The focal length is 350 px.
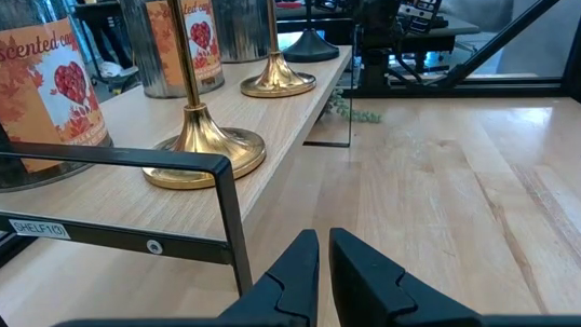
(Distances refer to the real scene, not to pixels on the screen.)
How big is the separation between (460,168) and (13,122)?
0.461m

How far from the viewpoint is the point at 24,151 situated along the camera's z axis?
0.452ft

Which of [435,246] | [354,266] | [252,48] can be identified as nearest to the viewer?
[354,266]

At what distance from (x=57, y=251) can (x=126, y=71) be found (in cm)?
485.3

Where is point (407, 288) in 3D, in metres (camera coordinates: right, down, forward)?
(0.022, 0.024, 0.066)

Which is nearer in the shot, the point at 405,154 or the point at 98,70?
the point at 405,154

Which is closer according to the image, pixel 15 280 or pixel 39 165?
pixel 39 165

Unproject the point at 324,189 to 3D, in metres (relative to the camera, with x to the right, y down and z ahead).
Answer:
(0.042, 0.033, 0.440)

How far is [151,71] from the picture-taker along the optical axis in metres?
0.302

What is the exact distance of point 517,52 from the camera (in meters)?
0.736

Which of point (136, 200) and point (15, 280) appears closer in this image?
point (136, 200)

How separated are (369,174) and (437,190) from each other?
8.7 cm

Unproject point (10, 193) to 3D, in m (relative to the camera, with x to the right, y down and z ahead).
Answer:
(-0.144, 0.015, 0.175)

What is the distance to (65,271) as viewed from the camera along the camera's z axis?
1.114 ft

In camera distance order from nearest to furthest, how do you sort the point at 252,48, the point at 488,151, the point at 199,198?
the point at 199,198 < the point at 252,48 < the point at 488,151

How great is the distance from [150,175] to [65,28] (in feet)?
0.295

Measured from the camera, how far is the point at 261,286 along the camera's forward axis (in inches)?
2.65

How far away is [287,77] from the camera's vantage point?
300 mm

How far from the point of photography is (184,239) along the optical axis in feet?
0.447

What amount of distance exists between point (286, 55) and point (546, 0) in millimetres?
513

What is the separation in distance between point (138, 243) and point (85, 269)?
0.829 feet

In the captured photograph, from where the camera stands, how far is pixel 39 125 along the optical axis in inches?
6.67

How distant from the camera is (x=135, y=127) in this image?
25.3cm
